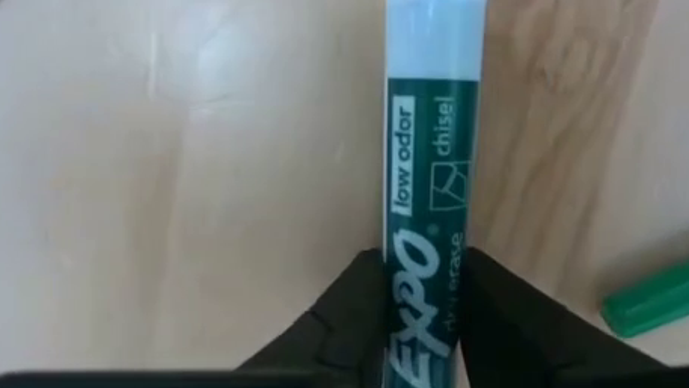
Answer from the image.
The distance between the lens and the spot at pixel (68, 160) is 10.3cm.
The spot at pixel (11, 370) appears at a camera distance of 11.7cm.
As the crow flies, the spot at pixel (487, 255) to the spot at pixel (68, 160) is 8.8cm.
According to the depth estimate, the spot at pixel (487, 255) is 9.8cm from the camera.
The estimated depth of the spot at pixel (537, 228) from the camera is 10.0cm.
